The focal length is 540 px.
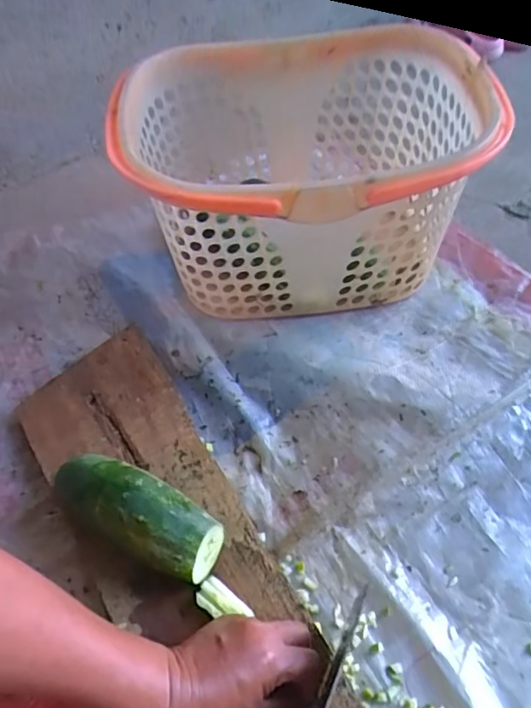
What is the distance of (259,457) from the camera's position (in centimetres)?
57.9

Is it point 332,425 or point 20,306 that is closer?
point 332,425

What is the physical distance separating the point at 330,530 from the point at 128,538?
0.630 ft

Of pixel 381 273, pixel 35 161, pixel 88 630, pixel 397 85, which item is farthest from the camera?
pixel 35 161

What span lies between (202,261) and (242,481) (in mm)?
248

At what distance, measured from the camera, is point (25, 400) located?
61.3 cm

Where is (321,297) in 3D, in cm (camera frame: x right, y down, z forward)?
(6.9, -7.0, 66.4)

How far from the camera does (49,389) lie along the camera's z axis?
616 millimetres

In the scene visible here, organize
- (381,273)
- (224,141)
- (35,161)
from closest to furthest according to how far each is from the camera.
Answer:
(381,273) → (224,141) → (35,161)

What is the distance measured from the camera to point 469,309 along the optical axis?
0.674 metres

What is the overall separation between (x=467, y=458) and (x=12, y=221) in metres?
0.762

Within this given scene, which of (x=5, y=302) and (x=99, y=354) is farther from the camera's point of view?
(x=5, y=302)

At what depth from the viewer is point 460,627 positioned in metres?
0.474

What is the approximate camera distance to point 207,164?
0.804 m

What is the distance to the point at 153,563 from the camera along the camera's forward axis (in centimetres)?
46.6

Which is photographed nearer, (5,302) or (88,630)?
(88,630)

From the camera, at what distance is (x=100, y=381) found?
24.25 inches

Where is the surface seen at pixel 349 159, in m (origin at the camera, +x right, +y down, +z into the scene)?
(0.127, -0.294, 0.815)

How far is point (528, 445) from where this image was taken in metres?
0.555

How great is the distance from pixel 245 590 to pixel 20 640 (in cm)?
21.6

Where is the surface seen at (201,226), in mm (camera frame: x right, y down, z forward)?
(-67, -132, 559)

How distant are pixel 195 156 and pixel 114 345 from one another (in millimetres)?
314

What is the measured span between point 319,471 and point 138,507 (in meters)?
0.190
